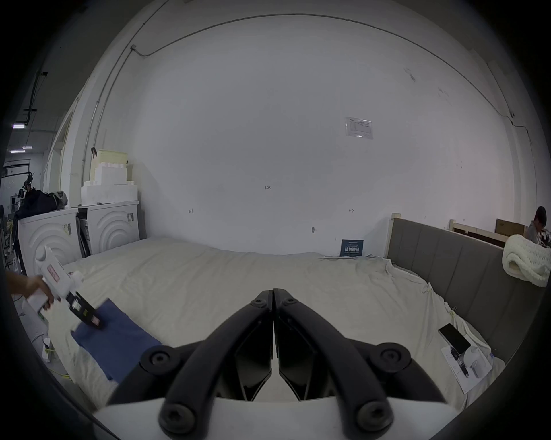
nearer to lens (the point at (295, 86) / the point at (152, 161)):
the point at (295, 86)
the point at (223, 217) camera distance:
121.1 cm
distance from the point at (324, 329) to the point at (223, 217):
122.9 cm
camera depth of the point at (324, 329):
5.9 cm
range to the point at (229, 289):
63.6 cm
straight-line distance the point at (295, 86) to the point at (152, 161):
145.3 cm
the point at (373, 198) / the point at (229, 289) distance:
111.0 cm
